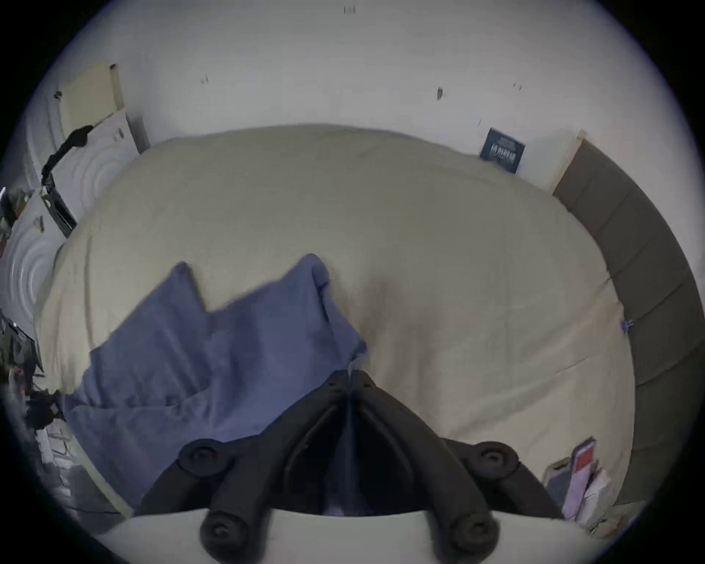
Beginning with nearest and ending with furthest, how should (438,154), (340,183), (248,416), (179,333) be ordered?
(248,416)
(179,333)
(340,183)
(438,154)

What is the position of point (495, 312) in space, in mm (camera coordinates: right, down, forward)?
(196, 41, 243)

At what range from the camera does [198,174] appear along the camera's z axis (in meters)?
0.405

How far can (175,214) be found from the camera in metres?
0.316

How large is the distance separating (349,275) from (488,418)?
0.246 meters

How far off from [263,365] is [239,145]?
67.2 centimetres

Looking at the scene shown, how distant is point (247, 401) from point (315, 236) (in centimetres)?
22.8

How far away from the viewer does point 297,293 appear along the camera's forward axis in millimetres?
227

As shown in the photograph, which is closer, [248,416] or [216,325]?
[248,416]

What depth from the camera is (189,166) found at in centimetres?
44.5

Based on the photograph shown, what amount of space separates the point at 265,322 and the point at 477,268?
0.299 meters

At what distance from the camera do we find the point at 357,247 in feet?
0.940

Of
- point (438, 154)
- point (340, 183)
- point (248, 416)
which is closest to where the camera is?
point (248, 416)

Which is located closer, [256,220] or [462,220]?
[256,220]

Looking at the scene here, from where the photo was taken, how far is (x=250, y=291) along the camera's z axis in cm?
23.6

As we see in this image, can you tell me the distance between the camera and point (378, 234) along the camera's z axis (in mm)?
303

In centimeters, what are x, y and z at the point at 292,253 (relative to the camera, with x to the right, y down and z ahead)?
(-8.1, -3.9, 27.5)

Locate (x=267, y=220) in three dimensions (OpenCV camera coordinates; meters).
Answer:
(-0.137, -0.100, 0.308)

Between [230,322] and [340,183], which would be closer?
[230,322]

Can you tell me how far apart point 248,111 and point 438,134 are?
31.12 inches

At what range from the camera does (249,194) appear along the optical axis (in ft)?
1.139

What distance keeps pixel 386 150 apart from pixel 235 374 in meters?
0.591

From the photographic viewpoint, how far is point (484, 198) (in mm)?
396
